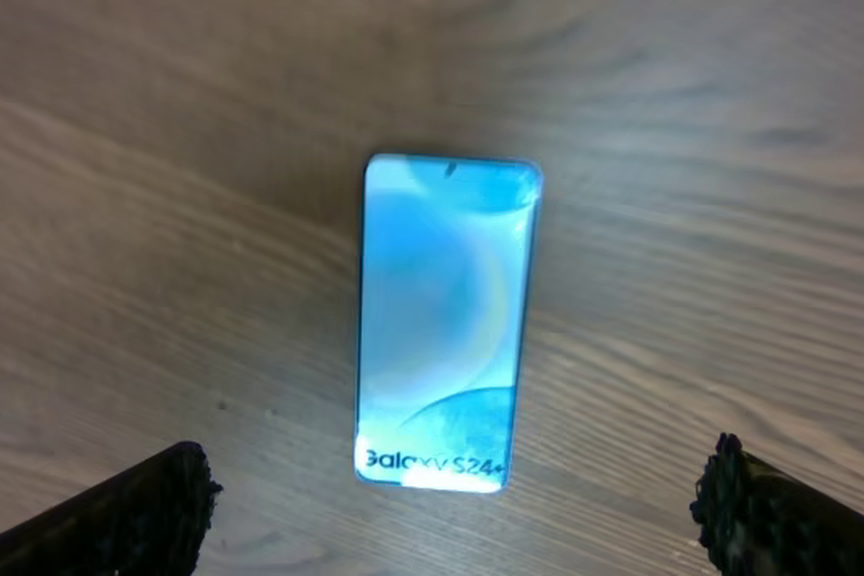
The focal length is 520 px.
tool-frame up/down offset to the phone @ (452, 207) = 0.5 cm up.
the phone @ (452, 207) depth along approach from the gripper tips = 14.5 cm.
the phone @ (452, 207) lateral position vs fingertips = 0.5 cm to the left.
